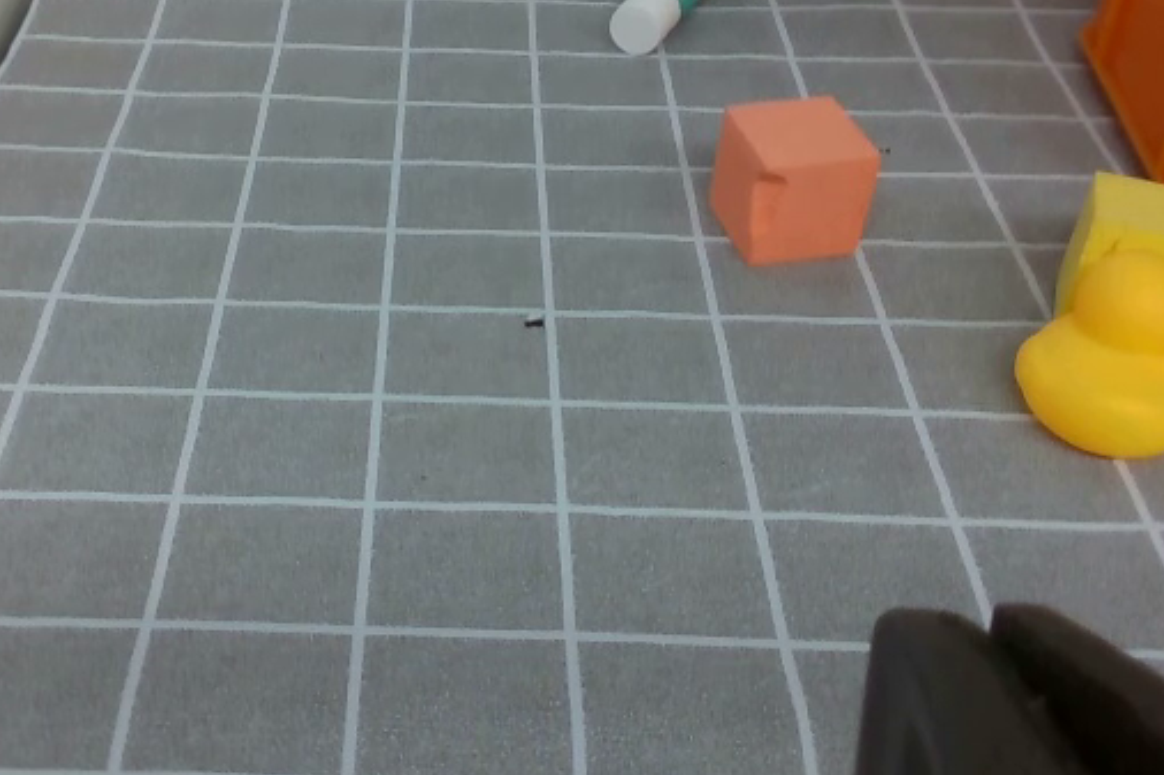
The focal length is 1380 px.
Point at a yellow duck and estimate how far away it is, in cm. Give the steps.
Pixel: (1096, 373)
Edge pixels: (1094, 263), (1094, 451)
Size in pixels = 451 - 263 = 188 px
Real size ≈ 5.2 cm
Depth = focal length * real size / size in pixels = 1380 * 5.2 / 188 = 38.2 cm
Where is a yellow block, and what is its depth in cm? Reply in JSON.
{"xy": [1126, 212], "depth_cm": 40.4}
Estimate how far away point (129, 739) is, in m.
0.310
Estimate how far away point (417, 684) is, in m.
0.322
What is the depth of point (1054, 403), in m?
0.383
